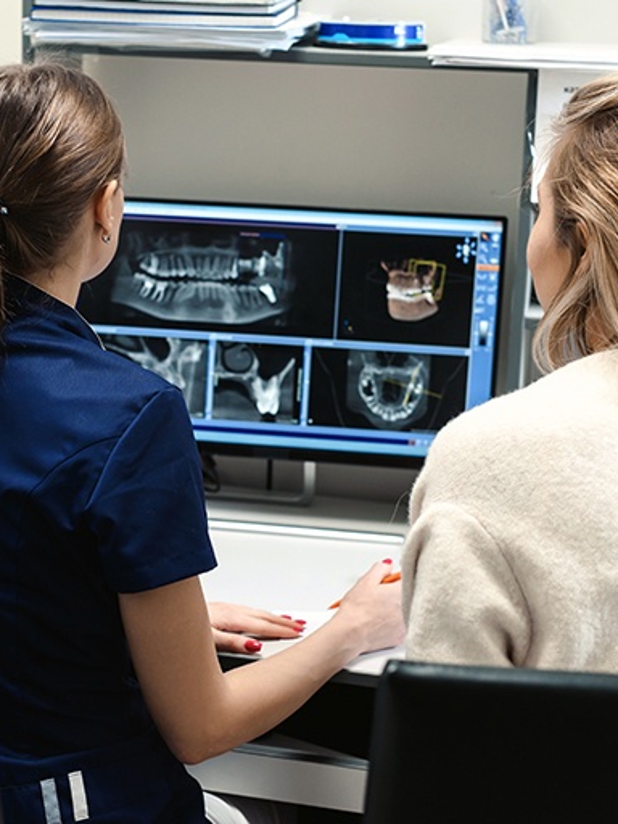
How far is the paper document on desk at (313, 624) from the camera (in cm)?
237.8
